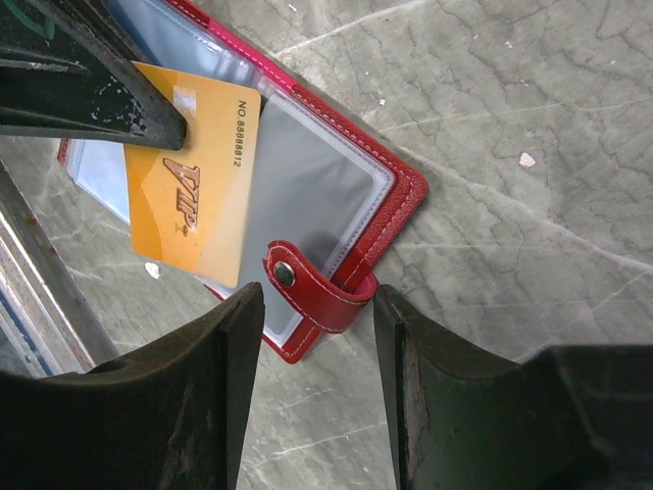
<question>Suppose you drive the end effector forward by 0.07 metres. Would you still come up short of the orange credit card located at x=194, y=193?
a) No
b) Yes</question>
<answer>a</answer>
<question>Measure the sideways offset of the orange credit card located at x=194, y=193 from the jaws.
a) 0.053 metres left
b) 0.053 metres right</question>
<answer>a</answer>
